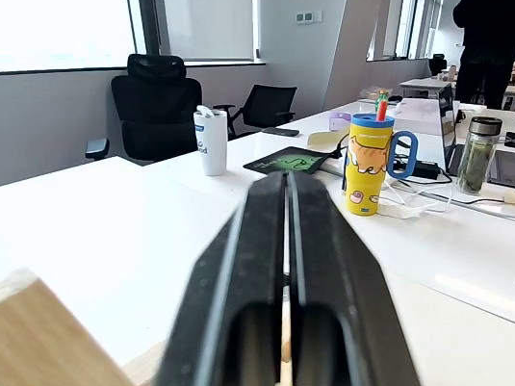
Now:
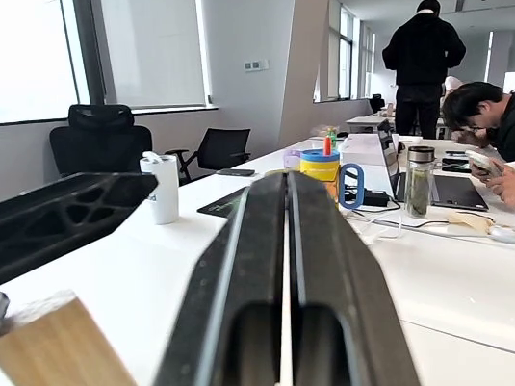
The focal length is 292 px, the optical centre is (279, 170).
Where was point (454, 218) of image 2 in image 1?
[512, 199]
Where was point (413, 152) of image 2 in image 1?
[476, 123]
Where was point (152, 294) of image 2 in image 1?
[203, 237]
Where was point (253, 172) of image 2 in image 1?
[298, 133]
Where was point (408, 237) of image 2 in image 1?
[457, 212]
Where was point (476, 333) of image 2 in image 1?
out of view
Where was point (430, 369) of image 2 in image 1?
[464, 341]
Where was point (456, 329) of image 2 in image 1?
[497, 309]
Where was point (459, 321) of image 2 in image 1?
[501, 301]
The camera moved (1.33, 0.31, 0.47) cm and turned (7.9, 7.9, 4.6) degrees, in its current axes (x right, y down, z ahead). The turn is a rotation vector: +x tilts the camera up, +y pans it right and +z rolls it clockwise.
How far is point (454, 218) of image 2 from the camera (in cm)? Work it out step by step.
Match in image 1: (512, 199)
Lens distortion: small
With the camera's turn undone = (512, 199) rotated by (-7.9, -7.9, -4.6) degrees = (459, 220)
Disparity in x = 459 − 454 = 5 px, too small to triangulate
Depth by eye ≈ 68.0 cm
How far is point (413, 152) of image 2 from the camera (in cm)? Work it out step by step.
Match in image 1: (476, 123)
Lens distortion: small
With the camera's turn undone = (476, 123) rotated by (-7.9, -7.9, -4.6) degrees = (417, 153)
Disparity in x = 417 − 413 = 4 px, too small to triangulate
Depth by eye ≈ 73.6 cm
